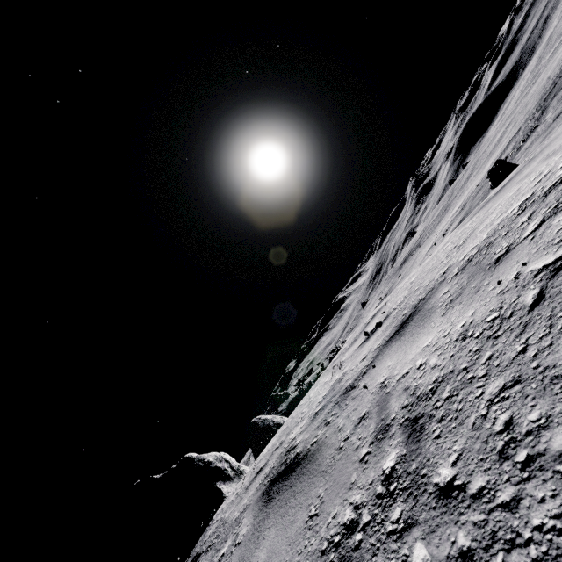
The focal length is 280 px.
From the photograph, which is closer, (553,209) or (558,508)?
(558,508)

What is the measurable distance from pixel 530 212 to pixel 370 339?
82.0 inches

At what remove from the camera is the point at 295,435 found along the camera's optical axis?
3.23 m

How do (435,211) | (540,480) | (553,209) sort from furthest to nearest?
(435,211) → (553,209) → (540,480)

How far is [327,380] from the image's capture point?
400 centimetres

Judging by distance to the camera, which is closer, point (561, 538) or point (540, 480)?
point (561, 538)

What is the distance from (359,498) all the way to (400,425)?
0.36 m

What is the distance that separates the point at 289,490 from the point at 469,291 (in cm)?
186

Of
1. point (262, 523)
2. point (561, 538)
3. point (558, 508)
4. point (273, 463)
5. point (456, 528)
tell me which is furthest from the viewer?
point (273, 463)

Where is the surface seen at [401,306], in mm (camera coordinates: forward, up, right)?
(3139, -289, 1349)

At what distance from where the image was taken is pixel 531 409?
2.52 feet

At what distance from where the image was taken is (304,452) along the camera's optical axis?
237 cm

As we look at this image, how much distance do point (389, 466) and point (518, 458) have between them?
1.91 ft

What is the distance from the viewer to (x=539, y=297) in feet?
3.42

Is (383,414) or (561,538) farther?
(383,414)

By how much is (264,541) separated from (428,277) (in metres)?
2.69

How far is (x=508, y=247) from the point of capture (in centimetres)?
164

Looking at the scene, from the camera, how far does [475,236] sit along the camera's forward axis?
8.32 feet

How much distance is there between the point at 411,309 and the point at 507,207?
1139 mm

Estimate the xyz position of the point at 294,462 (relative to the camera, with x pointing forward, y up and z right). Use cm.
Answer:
(243, -157, 12)

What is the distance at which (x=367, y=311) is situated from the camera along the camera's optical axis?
171ft

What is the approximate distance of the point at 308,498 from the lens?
1677 mm

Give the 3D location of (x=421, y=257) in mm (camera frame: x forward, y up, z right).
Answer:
(31609, 2618, 15755)
